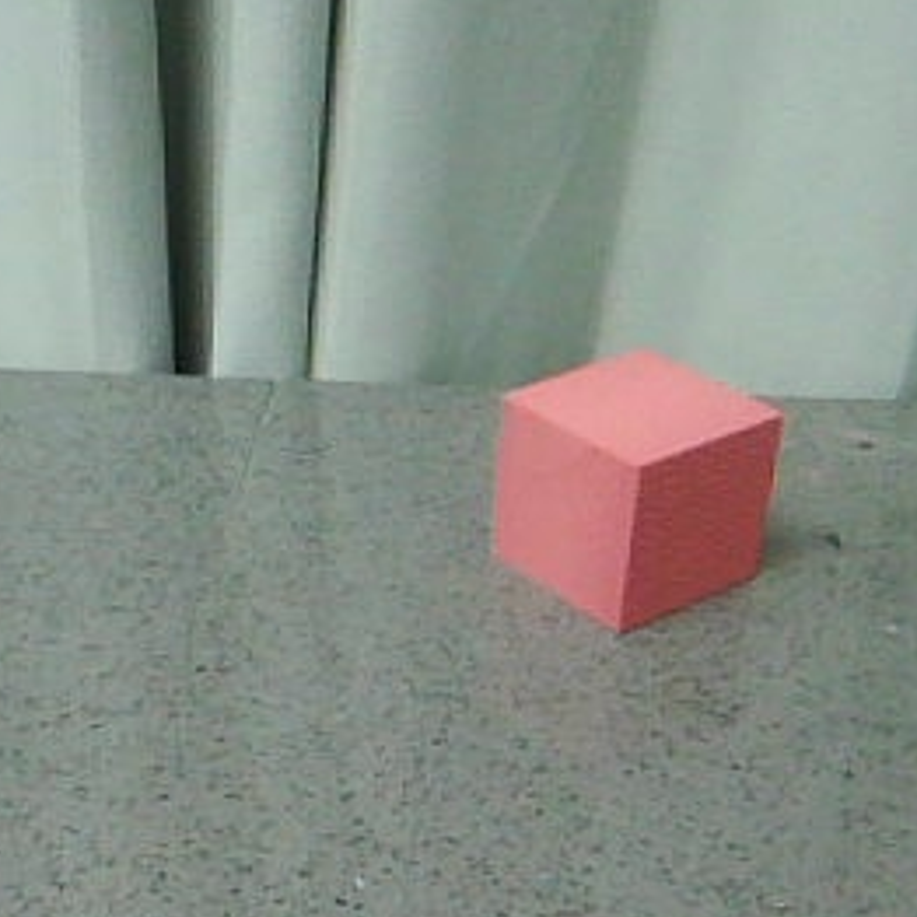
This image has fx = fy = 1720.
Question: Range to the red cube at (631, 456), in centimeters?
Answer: It's about 50.9 centimeters away.

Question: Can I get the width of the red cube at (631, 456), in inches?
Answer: It measures about 3.3 inches.

